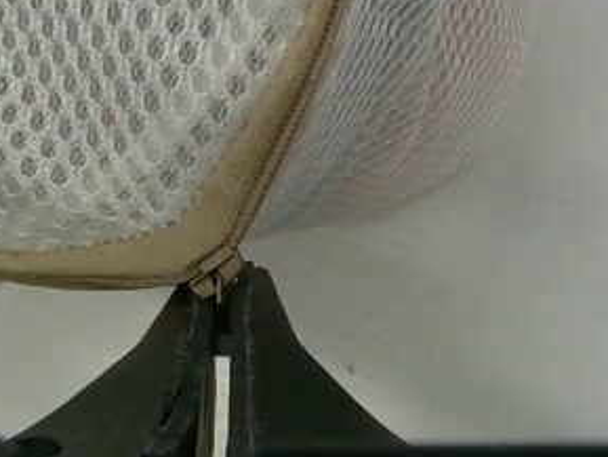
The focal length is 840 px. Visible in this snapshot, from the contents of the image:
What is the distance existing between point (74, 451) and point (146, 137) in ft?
0.199

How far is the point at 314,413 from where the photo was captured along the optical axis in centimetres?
8.4

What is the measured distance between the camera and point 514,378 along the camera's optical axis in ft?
0.820

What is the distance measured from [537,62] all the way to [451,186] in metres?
0.045

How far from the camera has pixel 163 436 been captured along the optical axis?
78 millimetres

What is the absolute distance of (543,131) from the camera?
0.824 ft

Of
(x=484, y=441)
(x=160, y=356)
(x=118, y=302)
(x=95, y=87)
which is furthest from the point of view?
(x=118, y=302)

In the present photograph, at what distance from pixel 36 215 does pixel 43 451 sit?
0.067m

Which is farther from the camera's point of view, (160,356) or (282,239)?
(282,239)

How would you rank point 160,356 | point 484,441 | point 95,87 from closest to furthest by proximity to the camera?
point 160,356, point 95,87, point 484,441

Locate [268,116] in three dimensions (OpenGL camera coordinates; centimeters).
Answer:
(-0.5, 1.6, -11.9)

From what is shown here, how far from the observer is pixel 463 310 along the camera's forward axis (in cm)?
25.5

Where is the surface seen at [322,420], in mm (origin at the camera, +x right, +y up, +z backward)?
(2, -19, -83)

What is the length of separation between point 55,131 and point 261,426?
0.222 feet

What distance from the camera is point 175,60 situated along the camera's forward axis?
0.390 ft

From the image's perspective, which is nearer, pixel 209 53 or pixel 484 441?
pixel 209 53

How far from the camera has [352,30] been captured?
12.1 centimetres

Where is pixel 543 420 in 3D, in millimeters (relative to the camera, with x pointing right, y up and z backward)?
(69, -55, -247)

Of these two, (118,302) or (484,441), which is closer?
(484,441)

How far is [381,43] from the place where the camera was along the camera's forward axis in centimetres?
13.1

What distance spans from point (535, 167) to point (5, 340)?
19.5cm

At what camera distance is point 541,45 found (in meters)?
0.252

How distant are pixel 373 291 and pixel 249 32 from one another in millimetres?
158
